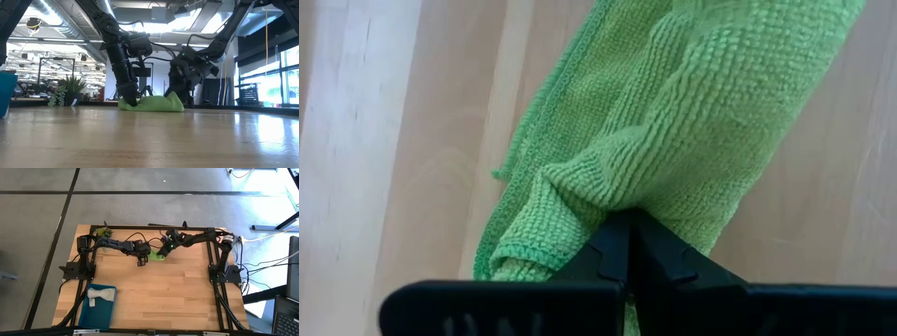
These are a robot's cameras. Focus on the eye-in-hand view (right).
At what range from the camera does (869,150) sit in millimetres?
85

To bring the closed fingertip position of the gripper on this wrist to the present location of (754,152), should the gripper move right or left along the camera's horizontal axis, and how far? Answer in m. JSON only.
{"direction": "right", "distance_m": 0.034}

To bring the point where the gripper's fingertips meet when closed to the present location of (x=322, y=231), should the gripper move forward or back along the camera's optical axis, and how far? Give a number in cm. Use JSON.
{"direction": "forward", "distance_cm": 2.5}

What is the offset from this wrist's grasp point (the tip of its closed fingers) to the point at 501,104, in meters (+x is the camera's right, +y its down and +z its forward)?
(-0.047, -0.044, 0.002)

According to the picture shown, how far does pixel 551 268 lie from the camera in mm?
86

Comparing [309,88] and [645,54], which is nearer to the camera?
[645,54]

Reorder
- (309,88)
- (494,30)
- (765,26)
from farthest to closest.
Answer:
(309,88)
(494,30)
(765,26)

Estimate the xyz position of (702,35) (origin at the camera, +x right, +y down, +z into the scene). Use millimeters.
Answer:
(28, -38, 83)

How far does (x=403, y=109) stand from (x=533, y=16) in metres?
0.065

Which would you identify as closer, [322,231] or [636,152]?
[636,152]

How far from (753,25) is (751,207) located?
0.051 metres

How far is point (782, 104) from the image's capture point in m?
0.082

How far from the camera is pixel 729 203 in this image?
0.091 metres

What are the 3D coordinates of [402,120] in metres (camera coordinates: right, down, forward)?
(-0.080, -0.021, 0.121)

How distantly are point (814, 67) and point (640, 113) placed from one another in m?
0.049

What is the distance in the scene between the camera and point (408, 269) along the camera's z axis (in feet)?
0.405

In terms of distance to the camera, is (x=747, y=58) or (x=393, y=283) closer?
(x=747, y=58)

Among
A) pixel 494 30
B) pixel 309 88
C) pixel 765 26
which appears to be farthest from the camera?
pixel 309 88

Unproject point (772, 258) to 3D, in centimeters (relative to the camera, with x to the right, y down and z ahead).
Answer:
(5.1, 2.6, 8.9)

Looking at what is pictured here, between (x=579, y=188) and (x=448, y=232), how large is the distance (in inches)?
2.48

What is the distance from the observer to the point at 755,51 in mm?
77

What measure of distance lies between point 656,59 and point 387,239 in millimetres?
128

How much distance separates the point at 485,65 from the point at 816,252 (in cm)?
12.5

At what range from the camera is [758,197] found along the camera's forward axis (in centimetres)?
9.2

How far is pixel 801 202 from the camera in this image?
89 mm

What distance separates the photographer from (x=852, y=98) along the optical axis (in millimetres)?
86

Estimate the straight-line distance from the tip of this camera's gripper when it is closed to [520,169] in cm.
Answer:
4.4
